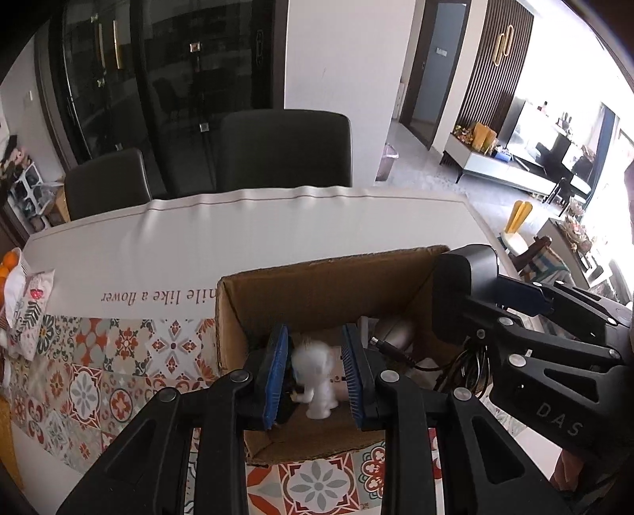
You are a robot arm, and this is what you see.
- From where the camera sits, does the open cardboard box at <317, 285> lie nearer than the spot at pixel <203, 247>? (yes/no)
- yes
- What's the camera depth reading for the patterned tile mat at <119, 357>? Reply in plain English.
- It's roughly 27.1 cm from the lens.
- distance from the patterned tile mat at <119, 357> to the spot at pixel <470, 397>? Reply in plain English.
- Straight line: 42.4 cm.
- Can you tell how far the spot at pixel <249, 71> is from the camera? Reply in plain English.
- About 92.3 cm from the camera.
